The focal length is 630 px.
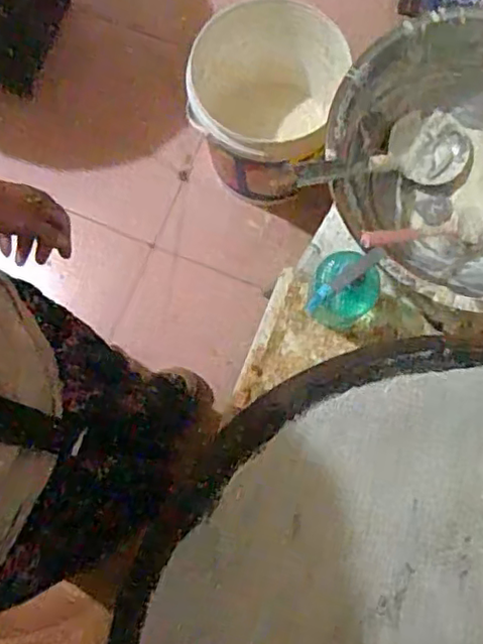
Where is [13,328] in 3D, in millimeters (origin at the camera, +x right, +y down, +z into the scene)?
(-213, 5, 598)

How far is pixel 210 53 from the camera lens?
1.376 metres

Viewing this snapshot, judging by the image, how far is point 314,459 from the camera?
50.8 cm

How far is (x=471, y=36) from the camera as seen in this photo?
830 millimetres

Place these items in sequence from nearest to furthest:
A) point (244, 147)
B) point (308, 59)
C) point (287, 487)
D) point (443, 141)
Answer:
point (287, 487), point (443, 141), point (244, 147), point (308, 59)

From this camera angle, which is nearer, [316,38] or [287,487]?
[287,487]

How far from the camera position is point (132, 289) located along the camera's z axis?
4.772 ft

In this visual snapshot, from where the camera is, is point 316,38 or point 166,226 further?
point 166,226

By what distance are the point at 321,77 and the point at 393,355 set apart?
96.3 cm

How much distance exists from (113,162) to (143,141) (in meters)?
0.089

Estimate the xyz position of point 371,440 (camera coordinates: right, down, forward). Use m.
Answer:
(0.105, 0.095, 0.504)

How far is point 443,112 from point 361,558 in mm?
647

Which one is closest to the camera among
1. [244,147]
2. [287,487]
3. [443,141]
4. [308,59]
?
[287,487]

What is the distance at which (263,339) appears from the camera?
0.830 metres

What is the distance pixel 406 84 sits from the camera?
0.906 metres

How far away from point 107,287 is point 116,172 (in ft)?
0.922

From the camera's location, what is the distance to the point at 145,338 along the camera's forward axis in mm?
1441

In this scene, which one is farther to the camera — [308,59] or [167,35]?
[167,35]

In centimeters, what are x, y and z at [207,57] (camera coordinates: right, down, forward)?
(-7.7, -60.1, 139.6)

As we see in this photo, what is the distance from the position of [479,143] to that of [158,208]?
82.6 cm

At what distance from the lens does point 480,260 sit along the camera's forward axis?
0.843m

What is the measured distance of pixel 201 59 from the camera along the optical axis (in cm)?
140.7

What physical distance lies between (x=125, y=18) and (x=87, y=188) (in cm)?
44.8
